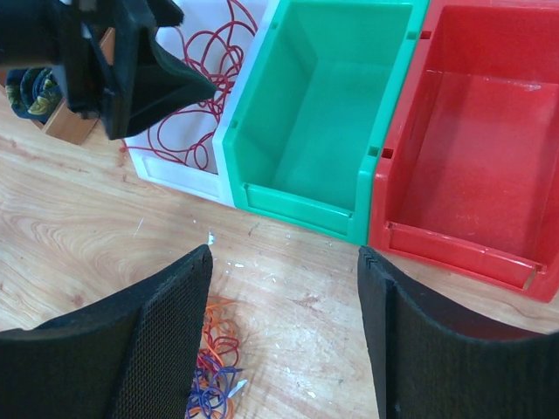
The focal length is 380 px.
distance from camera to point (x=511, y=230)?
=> Looks like 26.6 cm.
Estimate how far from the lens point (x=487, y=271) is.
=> 23.7 cm or so.
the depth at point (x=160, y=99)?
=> Maybe 25.3 cm.
